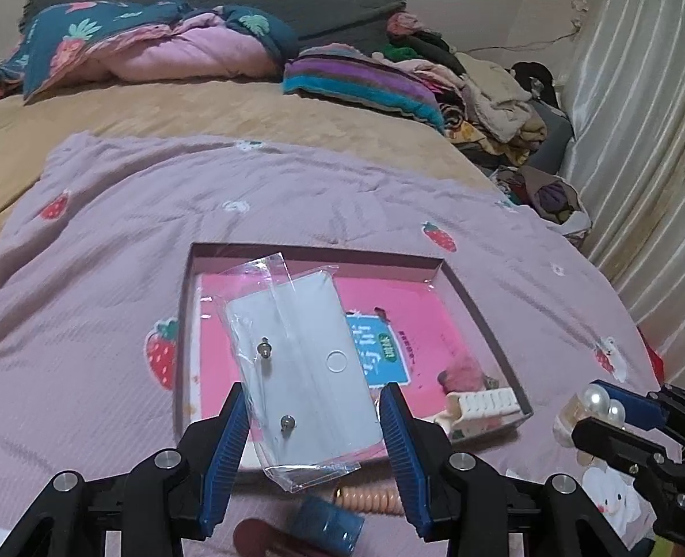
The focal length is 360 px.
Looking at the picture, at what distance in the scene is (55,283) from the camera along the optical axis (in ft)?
0.864

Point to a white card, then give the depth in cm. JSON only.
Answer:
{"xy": [303, 367], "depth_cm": 11.3}

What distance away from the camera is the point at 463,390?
30.1 centimetres

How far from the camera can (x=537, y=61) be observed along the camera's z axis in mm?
1696

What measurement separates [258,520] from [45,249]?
355 mm

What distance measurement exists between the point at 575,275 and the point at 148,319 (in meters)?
0.741

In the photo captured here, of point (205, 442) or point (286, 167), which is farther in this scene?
point (286, 167)

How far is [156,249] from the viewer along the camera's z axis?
0.346m

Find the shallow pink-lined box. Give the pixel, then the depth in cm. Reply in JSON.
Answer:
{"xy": [434, 334], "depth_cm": 38.1}

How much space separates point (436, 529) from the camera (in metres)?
0.058

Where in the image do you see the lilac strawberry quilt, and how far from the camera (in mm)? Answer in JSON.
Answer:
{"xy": [55, 315], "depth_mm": 247}

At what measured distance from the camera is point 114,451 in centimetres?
19.1

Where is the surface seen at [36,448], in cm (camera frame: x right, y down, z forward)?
(-22.0, 11.9, 16.2)

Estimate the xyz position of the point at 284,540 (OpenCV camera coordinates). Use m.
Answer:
(-0.035, 0.171, 0.185)

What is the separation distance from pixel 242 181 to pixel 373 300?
0.268 meters

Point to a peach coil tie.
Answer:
(369, 500)

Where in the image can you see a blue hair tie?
[328, 526]

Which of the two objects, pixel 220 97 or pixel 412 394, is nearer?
pixel 412 394

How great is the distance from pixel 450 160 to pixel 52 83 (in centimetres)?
128.1

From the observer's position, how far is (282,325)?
117mm

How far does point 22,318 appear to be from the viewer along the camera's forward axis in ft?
0.752

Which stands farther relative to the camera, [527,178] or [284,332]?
[527,178]
